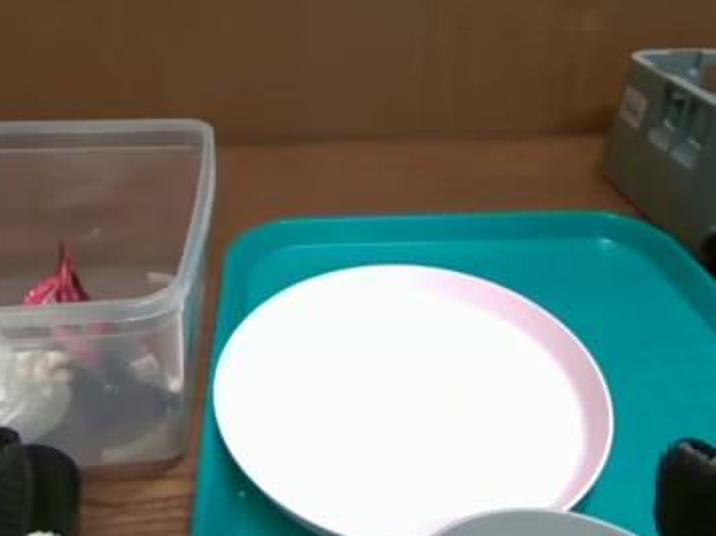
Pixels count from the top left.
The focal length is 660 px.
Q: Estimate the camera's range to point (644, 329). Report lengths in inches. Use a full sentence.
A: The distance from the camera to point (644, 329) comes out to 15.2 in.
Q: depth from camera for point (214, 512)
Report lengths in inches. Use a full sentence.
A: Looking through the camera, point (214, 512) is about 10.4 in away.
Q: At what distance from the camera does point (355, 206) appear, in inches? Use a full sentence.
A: The camera is separated from point (355, 206) by 19.8 in.
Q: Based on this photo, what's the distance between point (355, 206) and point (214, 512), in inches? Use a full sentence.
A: The segment joining point (355, 206) and point (214, 512) has a length of 11.2 in.
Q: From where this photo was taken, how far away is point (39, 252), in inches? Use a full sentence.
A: From the lens, point (39, 252) is about 15.8 in away.
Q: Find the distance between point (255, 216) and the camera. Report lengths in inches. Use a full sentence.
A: Along the camera's viewing axis, point (255, 216) is 19.1 in out.
